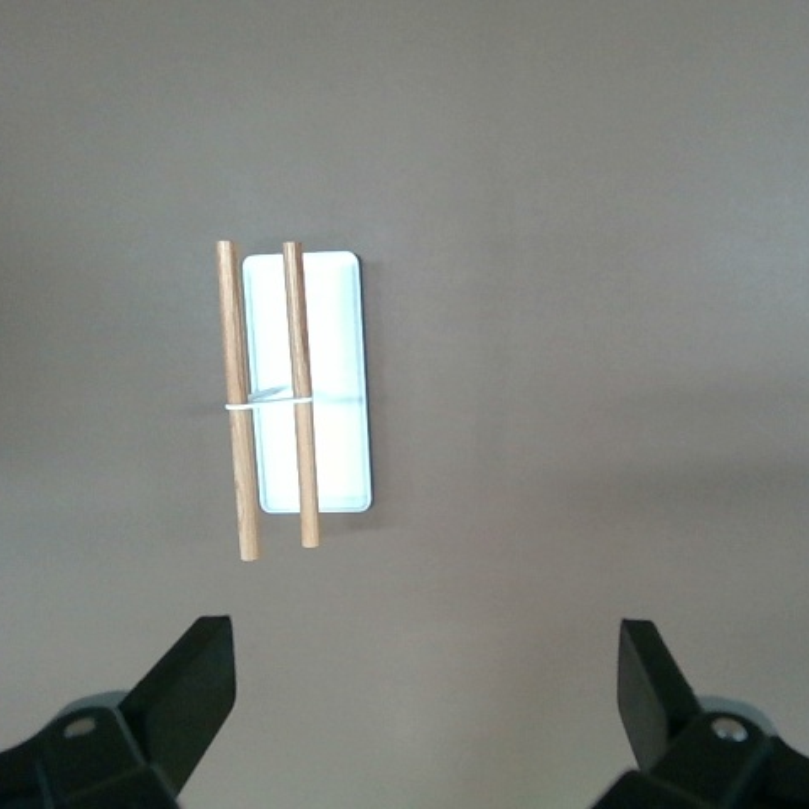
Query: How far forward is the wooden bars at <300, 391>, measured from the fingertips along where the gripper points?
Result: 0.344 m
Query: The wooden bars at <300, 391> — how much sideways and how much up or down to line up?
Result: left 0.118 m and up 0.048 m
